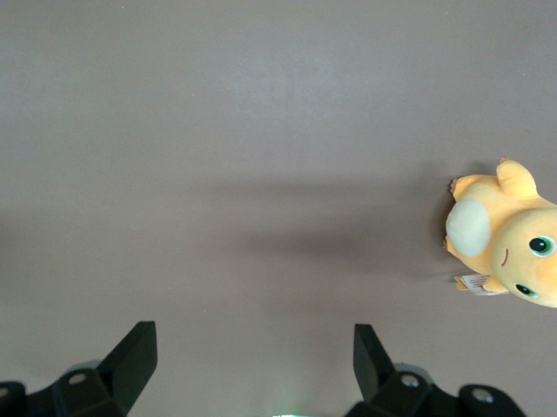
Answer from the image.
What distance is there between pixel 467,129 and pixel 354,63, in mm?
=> 203mm
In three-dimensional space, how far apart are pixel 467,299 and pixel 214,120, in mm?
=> 546mm
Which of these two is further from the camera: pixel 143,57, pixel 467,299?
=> pixel 467,299
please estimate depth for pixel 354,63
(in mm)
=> 519mm
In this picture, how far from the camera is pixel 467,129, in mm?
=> 538mm
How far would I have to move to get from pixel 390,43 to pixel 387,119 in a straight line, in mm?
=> 109mm
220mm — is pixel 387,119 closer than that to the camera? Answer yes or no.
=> no
